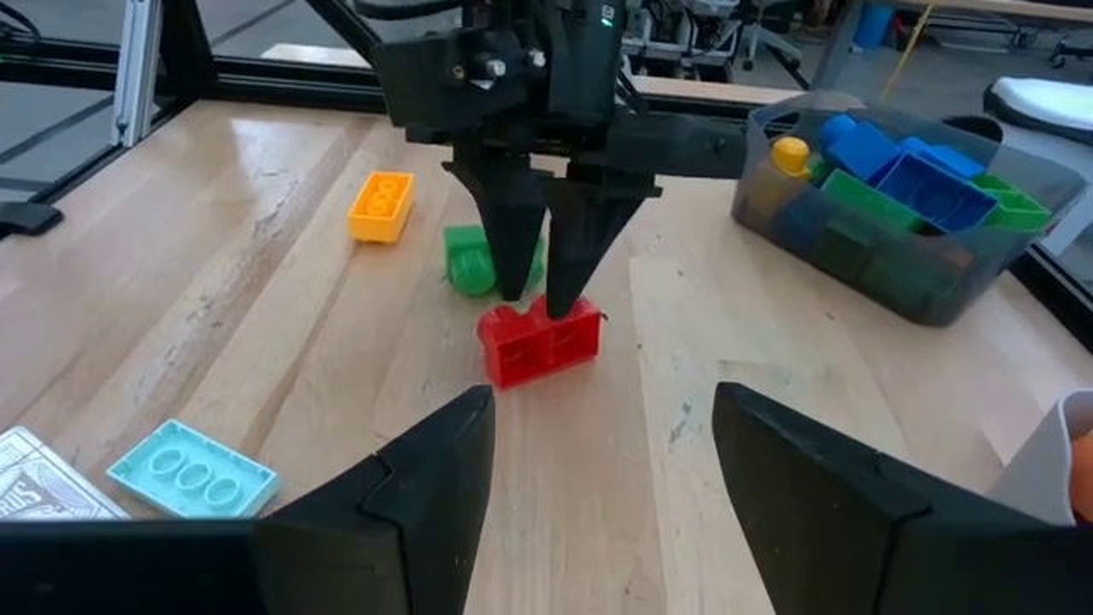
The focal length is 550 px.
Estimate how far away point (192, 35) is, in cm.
51.1
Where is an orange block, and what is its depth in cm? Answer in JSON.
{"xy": [385, 199], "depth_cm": 39.7}
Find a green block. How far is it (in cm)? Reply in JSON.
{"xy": [844, 187], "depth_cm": 38.1}
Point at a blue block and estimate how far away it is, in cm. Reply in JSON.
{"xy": [183, 472], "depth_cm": 23.5}
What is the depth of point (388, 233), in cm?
38.0
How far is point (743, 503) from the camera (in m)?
0.091
